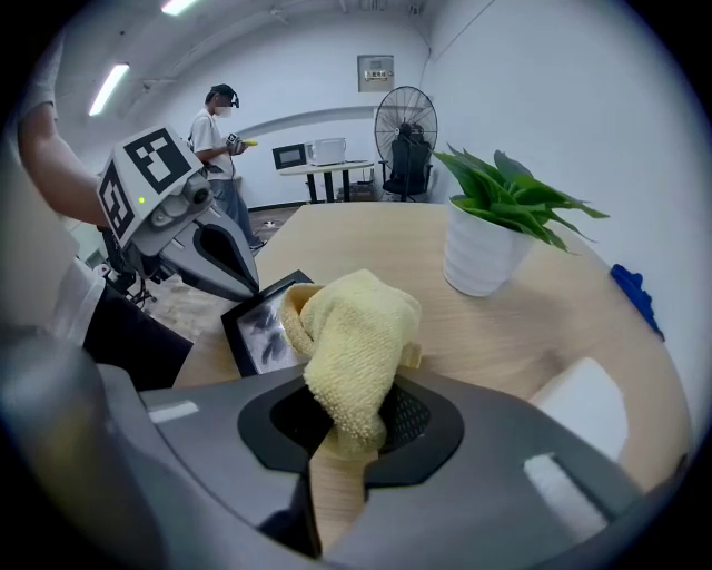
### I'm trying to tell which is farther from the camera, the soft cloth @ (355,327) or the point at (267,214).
The point at (267,214)

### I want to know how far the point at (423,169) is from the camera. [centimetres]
177.1 cm

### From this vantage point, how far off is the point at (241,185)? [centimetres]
247.0 cm

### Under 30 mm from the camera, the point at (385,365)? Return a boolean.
False

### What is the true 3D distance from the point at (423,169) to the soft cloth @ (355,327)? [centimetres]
233.9 cm

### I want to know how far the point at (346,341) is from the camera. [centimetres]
7.4 cm

